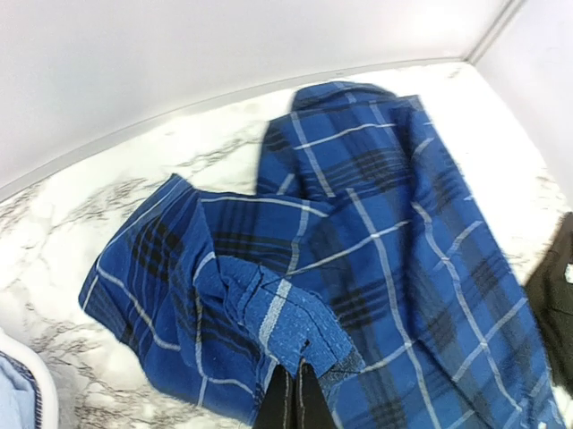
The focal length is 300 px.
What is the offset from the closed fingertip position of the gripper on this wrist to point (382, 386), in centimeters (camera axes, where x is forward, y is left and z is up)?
(17.3, -9.1, -11.5)

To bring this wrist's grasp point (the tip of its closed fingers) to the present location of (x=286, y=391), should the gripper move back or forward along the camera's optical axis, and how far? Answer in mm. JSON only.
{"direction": "back", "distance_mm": 20}

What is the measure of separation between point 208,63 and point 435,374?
44.9 cm

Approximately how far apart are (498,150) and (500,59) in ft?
0.886

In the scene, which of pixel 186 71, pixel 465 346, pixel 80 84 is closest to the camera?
pixel 80 84

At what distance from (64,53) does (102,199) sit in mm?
168

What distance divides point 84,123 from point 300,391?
15.06 inches

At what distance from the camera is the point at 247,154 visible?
34.8 cm

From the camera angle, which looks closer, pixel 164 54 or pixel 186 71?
pixel 164 54

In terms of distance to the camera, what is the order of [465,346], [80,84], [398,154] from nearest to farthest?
[80,84] < [465,346] < [398,154]

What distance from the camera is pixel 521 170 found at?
1.431 feet

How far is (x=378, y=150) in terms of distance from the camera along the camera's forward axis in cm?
35.3

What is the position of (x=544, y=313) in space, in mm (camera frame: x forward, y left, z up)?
(313, -361, -133)

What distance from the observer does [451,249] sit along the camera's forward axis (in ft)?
1.067

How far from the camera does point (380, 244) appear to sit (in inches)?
11.94

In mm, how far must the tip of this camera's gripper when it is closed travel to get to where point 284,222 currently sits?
198

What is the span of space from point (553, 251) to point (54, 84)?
2.341 ft

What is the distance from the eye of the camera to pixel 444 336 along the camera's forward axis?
0.280 meters

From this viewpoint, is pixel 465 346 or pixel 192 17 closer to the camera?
pixel 192 17

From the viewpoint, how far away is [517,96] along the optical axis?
50.5 centimetres

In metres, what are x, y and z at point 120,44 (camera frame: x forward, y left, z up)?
(0.238, 0.175, 0.180)

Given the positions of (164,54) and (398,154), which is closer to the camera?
(164,54)

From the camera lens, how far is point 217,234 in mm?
283

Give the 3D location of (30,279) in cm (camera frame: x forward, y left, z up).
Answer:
(24.8, 29.5, -6.6)

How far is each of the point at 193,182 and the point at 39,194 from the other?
0.680ft

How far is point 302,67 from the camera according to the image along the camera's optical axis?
40.9cm

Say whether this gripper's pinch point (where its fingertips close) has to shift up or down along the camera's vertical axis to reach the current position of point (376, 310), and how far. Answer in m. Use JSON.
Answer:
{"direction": "down", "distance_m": 0.037}
